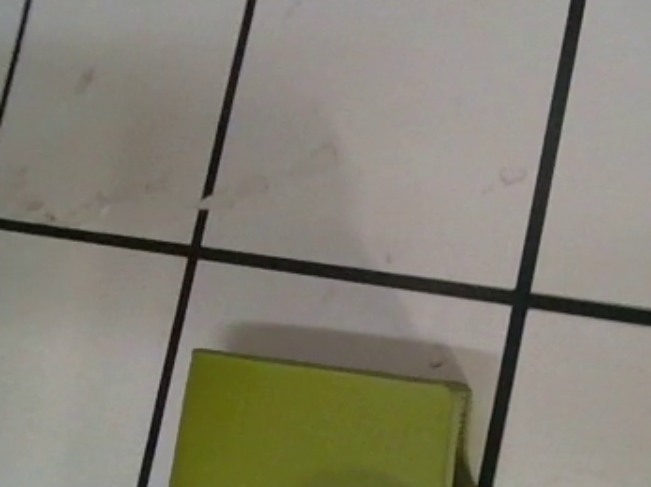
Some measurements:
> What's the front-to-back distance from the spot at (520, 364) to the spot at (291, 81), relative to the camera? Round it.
5 cm
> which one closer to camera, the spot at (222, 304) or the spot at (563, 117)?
the spot at (563, 117)
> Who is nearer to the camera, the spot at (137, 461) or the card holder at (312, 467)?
the card holder at (312, 467)
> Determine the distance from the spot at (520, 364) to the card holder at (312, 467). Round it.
5 cm
